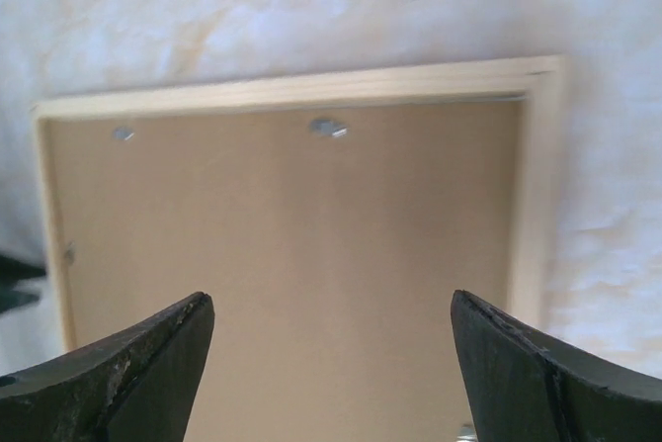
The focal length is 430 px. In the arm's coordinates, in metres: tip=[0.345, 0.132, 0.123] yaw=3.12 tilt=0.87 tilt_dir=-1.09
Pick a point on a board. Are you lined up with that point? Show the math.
Board: pixel (289, 237)
Where the gripper would land if lowered vertically: (429, 254)
Error right in the image ≈ -0.097 m
Error up in the image ≈ 0.003 m
Image right, in the arm's axes = (cos(yaw), sin(yaw)) = (cos(3.12), sin(3.12)) = (-1.000, 0.022)
Image up, in the arm's axes = (-sin(yaw), cos(yaw)) = (-0.022, -1.000)
Move = error right · image right + error up · image up = -0.097 · (-1.000, 0.022) + 0.003 · (-0.022, -1.000) = (0.097, -0.005) m
New position = tip + move = (0.345, 0.132) + (0.097, -0.005) = (0.442, 0.127) m
Distance to move = √(0.097² + (-0.005)²) = 0.097 m
Lined up (within 0.02 m)? 0.097 ≥ 0.02, so no
